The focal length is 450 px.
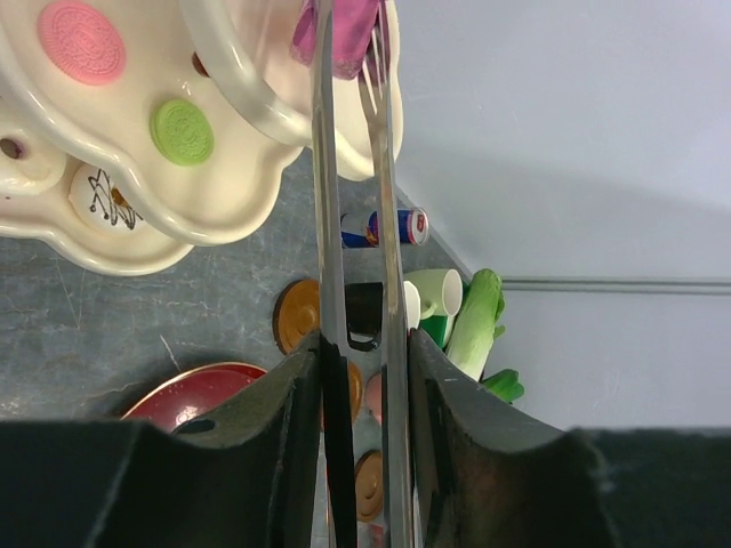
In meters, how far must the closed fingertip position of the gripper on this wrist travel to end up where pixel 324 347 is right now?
0.025

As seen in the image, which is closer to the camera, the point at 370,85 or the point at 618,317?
the point at 370,85

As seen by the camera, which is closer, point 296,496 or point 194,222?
point 296,496

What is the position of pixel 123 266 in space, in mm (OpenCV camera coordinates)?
(-219, -8, 393)

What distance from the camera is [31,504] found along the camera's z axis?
3.0 cm

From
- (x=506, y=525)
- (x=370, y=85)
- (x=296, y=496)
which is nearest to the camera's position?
(x=506, y=525)

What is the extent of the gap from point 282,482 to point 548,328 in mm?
1066

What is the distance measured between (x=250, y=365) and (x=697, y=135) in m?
0.628

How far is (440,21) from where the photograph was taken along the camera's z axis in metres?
0.506

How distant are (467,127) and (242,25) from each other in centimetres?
51.6

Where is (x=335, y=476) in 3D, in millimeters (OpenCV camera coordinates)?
(-10, 53, 118)

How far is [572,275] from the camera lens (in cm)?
103.6

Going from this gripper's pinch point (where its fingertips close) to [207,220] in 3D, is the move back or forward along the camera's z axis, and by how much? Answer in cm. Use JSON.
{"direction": "forward", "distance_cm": 16.2}

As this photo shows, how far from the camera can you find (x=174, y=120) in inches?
11.67

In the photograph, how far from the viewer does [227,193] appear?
1.101 ft

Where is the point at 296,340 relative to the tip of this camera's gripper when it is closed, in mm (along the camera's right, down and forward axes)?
(-97, 65, 432)

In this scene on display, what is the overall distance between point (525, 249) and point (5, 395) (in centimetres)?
89.1

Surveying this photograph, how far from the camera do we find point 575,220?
0.823 meters

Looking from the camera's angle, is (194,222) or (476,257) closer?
(194,222)

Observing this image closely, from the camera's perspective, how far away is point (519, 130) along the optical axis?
0.639 m

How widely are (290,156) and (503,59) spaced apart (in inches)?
12.45

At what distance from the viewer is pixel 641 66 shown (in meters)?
0.501

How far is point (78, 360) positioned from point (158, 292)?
9.0 cm

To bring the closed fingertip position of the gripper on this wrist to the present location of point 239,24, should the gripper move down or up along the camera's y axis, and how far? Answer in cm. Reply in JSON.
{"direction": "up", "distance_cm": 12.8}

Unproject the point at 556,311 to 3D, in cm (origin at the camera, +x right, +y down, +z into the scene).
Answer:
(43.4, 8.4, 105.0)

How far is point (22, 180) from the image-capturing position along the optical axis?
1.031 feet

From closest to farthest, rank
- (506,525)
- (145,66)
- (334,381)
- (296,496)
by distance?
(506,525)
(296,496)
(334,381)
(145,66)
